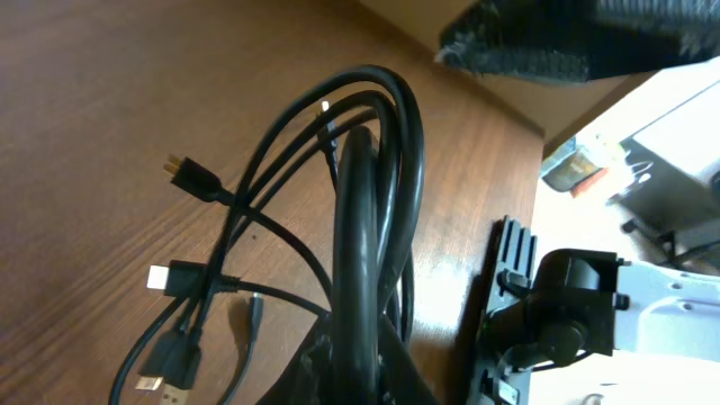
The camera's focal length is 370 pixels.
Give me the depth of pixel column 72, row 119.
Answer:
Maybe 38 cm.
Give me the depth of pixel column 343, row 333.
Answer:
Maybe 7 cm.
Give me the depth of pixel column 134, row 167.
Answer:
Maybe 38 cm.
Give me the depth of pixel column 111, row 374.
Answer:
Maybe 28 cm.
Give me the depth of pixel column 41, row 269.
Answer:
Maybe 30 cm.
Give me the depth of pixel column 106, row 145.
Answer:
Maybe 38 cm.
